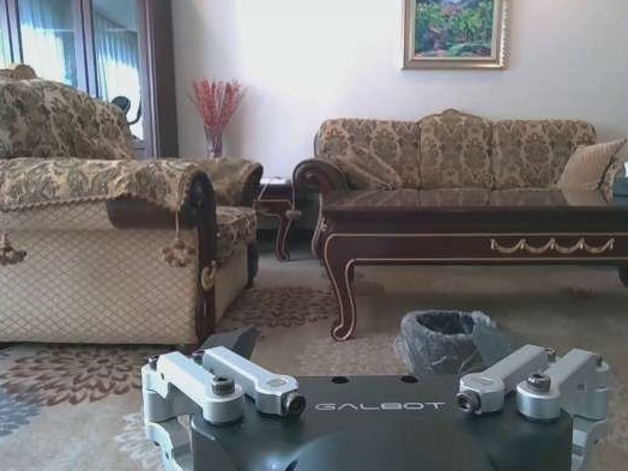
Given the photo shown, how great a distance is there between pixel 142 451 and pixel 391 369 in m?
0.770

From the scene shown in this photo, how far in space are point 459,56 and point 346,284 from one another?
8.535 feet

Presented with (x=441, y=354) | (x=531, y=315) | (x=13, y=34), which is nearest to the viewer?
(x=441, y=354)

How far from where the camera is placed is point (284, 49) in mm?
3653

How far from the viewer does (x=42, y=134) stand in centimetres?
168.5

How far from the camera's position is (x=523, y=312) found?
2.036 metres

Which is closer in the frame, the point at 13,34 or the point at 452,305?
the point at 452,305

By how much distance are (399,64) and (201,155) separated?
1704 millimetres

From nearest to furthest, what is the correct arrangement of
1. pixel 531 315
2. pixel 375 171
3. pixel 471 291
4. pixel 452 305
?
pixel 531 315
pixel 452 305
pixel 471 291
pixel 375 171

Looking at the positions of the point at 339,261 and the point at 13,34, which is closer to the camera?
the point at 339,261

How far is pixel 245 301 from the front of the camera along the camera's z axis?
2.270m

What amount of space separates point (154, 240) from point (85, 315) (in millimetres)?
361

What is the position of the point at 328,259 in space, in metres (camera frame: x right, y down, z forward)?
(0.057, 0.087, 1.724)

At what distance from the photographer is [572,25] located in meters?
3.466

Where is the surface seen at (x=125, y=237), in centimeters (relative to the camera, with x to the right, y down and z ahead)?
(-61.1, 0.7, 156.6)

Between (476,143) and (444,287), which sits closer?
(444,287)

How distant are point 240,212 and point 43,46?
2.430 metres

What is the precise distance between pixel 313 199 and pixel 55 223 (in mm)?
2072

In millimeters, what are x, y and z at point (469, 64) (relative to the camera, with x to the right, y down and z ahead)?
(1203, -1328, 3563)

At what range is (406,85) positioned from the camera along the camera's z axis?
363.4cm

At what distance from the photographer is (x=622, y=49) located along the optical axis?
11.359 feet

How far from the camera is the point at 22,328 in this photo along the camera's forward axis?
165.6 centimetres

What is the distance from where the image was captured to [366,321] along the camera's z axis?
1983 mm
